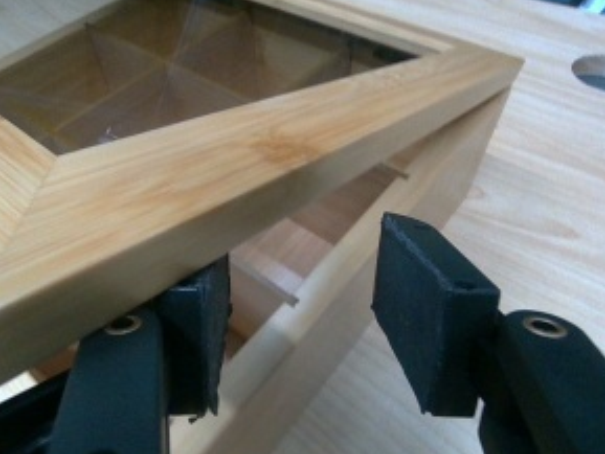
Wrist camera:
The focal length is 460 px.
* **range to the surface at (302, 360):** 0.149 m
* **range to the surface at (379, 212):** 0.167 m
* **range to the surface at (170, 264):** 0.072 m
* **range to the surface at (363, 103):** 0.139 m
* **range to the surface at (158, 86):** 0.232 m
